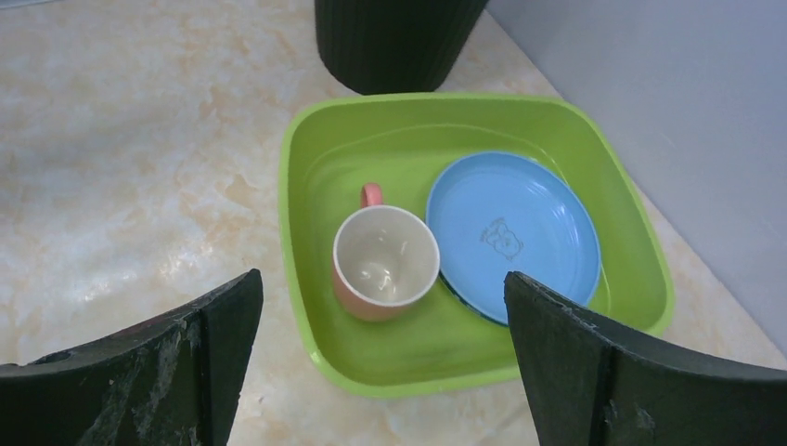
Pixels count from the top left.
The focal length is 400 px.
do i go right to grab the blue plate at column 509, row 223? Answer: Yes.
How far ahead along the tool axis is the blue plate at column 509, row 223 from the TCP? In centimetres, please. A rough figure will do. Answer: 21
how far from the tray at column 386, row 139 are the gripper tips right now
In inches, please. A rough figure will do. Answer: 13
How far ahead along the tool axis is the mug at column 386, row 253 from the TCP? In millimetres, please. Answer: 135
